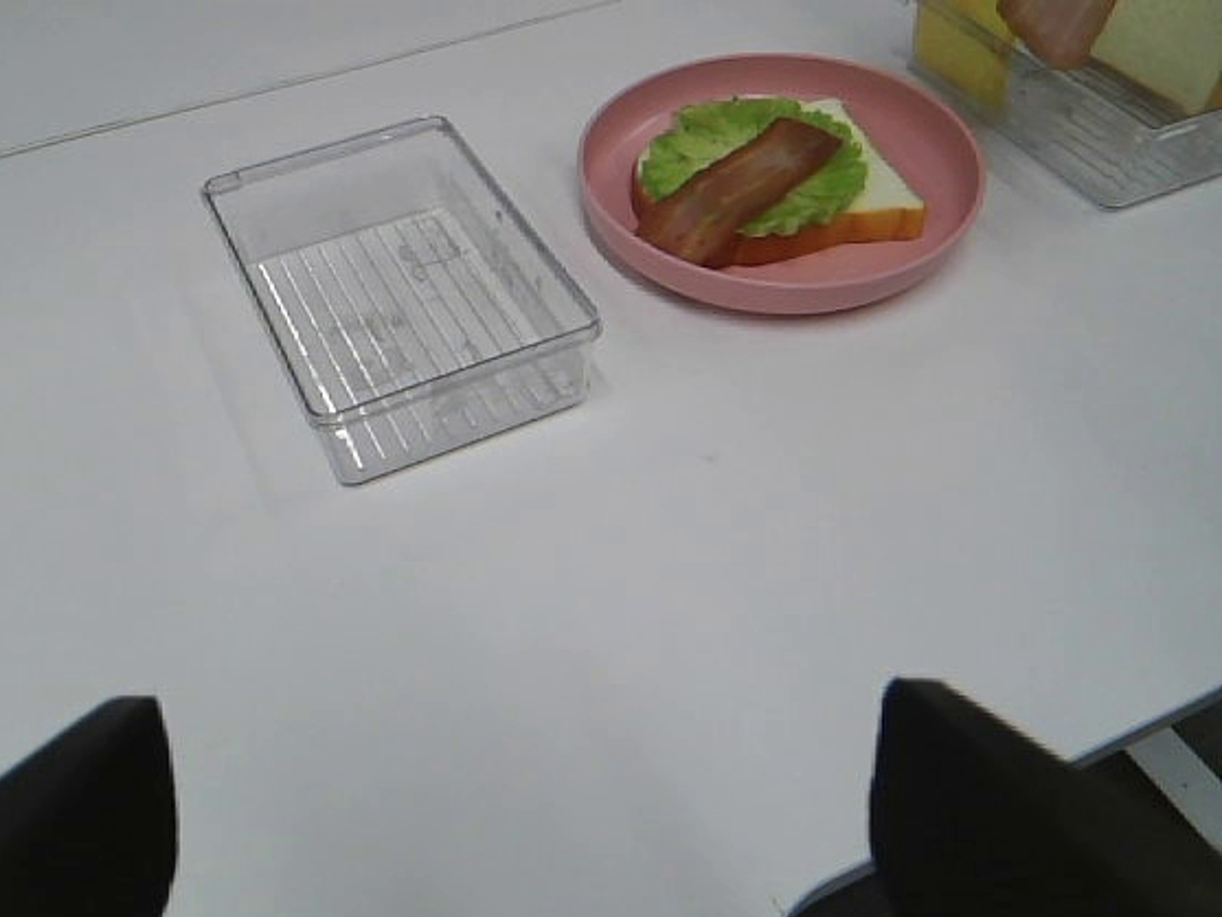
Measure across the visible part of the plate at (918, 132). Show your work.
Real span ≈ 20.2 cm
Opposite edges: (582, 184), (983, 184)
Span in pixels = 983 − 582 = 401 px
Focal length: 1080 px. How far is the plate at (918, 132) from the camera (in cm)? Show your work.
Distance from the camera = focal length × real span ÷ span in pixels = 1080 × 20.2 ÷ 401 = 54.4 cm
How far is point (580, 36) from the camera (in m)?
0.722
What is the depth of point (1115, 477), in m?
0.455
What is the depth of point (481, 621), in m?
0.420
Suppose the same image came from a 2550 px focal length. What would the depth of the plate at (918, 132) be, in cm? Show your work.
Distance from the camera = focal length × real span ÷ span in pixels = 2550 × 20.2 ÷ 401 = 128.5 cm
